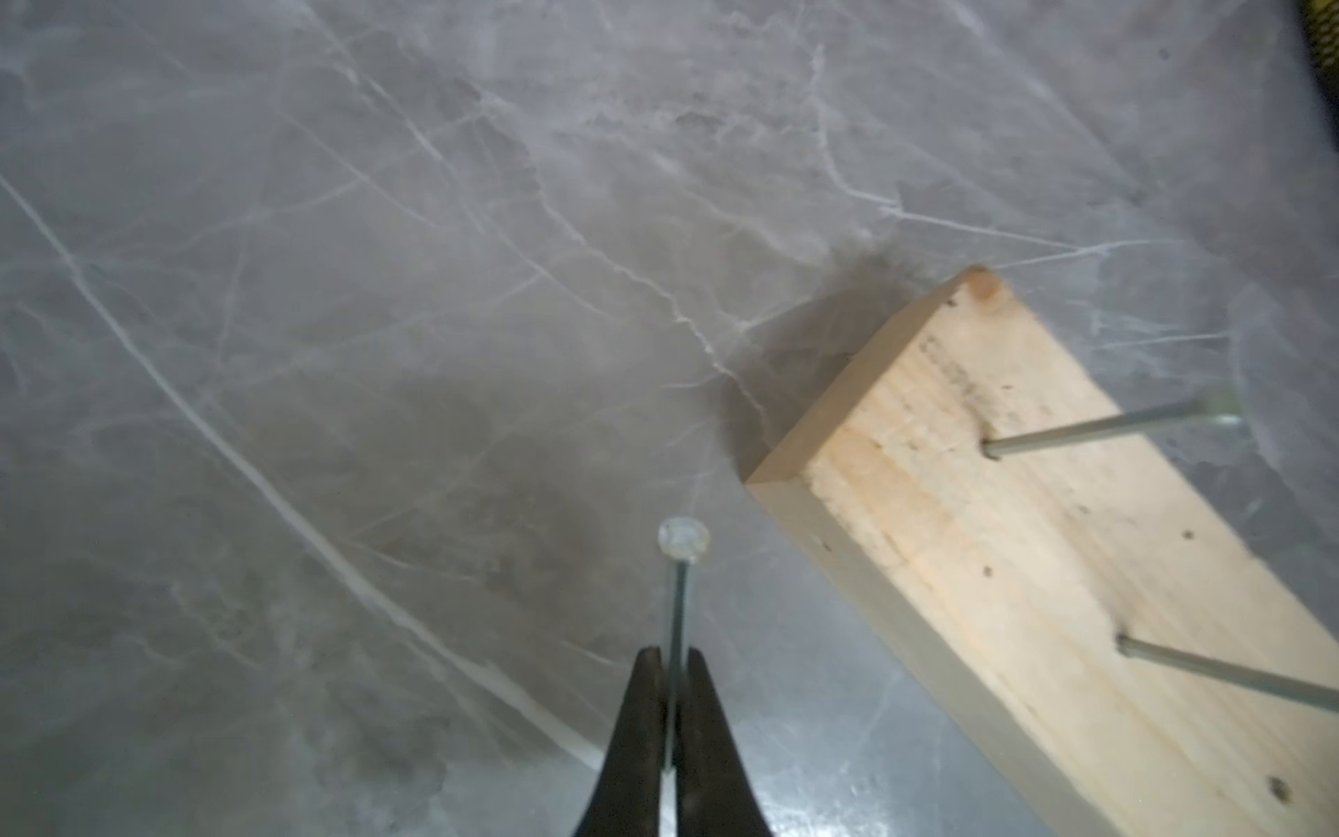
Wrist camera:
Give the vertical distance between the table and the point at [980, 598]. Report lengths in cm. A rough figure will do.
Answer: 4 cm
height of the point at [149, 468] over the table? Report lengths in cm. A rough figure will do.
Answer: 0 cm
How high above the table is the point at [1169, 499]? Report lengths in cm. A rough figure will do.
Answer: 4 cm
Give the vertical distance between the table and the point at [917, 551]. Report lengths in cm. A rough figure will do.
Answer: 4 cm
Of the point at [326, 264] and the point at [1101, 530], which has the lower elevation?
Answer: the point at [326, 264]
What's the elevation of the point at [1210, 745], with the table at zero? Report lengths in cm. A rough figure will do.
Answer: 4 cm
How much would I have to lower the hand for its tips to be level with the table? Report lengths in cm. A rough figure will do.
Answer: 4 cm
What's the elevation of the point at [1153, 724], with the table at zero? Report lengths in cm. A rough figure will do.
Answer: 4 cm
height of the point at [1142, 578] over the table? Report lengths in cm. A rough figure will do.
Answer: 4 cm
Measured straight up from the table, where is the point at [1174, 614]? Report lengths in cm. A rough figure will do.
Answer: 4 cm
